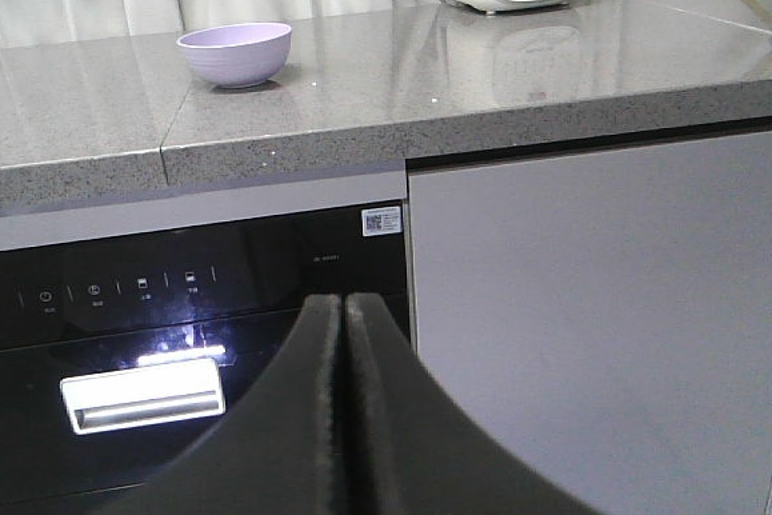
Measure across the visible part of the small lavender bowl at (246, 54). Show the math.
Real size ≈ 11.2 cm
Opposite edges: (189, 61), (288, 50)
Apparent size = √((288 − 189)² + (61 − 50)²) = 100 px
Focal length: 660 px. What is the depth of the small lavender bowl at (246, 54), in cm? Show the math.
Depth = focal length × real size ÷ apparent size = 660 × 11.2 ÷ 100 = 73.9 cm
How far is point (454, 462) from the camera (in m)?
0.069
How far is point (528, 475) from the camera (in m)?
0.066
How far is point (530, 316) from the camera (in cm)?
73.5
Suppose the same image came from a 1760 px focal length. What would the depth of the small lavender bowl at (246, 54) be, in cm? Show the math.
Depth = focal length × real size ÷ apparent size = 1760 × 11.2 ÷ 100 = 197.1 cm
